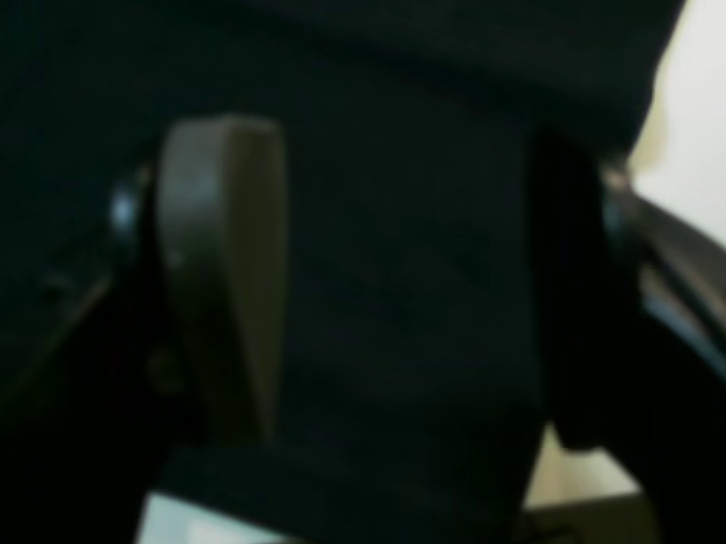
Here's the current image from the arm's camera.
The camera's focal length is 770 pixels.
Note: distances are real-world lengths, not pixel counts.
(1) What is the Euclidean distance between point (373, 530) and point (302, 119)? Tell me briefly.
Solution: approx 3.7 inches
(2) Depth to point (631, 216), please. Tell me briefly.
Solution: Roughly 3.4 inches from the viewpoint.
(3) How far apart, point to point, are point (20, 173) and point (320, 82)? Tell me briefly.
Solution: About 2.7 inches apart.
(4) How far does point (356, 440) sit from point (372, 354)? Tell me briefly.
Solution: Just about 0.7 inches.
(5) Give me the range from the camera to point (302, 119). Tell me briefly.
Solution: Depth: 7.0 inches.
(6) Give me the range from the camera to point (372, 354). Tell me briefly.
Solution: 6.7 inches or so.
